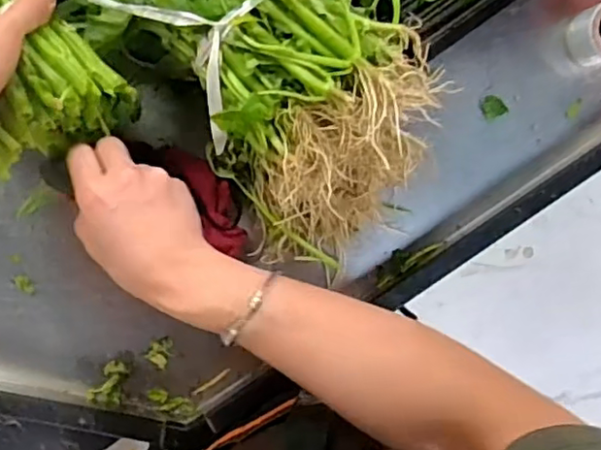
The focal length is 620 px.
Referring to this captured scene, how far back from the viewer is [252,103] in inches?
16.19

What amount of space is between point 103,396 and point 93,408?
1.5 centimetres

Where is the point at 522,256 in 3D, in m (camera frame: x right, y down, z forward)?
(0.487, 0.070, 1.394)

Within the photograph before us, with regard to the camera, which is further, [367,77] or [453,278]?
[453,278]

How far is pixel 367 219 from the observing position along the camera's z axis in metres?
0.583

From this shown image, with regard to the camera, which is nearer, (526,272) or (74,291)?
(74,291)

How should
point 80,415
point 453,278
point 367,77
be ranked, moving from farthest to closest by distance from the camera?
1. point 453,278
2. point 80,415
3. point 367,77

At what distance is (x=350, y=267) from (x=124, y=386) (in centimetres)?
24.3

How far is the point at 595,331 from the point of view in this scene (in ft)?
4.788

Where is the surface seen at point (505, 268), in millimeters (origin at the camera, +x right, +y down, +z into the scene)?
(453, 96, 1405)

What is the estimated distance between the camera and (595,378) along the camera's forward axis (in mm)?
1438

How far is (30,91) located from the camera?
420 mm

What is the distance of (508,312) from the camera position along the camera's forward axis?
4.703 ft

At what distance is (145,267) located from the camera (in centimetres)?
40.0

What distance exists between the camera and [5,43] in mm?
396

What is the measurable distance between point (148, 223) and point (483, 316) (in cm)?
113.2

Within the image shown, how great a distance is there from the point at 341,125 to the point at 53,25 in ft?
0.744

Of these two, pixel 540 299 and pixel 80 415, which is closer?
pixel 80 415

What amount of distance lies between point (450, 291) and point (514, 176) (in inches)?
30.35

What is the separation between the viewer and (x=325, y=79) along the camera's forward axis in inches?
16.48

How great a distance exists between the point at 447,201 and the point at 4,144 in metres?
0.395

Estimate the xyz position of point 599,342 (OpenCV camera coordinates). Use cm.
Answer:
(68.1, 27.0, 145.7)

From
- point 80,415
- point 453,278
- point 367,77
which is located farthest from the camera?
point 453,278
